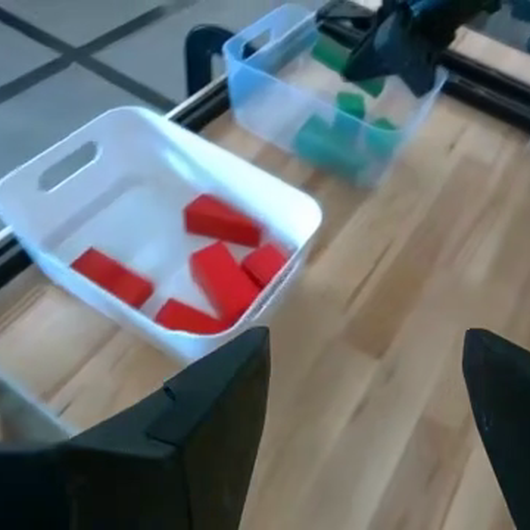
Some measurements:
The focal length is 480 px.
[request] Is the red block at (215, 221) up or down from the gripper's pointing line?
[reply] Go down.
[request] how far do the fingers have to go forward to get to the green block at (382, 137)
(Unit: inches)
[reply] About 13.7 inches.
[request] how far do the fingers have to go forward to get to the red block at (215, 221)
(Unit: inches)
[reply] About 11.4 inches.
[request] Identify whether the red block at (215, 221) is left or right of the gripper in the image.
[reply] It's left for the red block at (215, 221).
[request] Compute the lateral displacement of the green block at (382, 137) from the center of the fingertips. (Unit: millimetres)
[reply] It's 34 millimetres right.
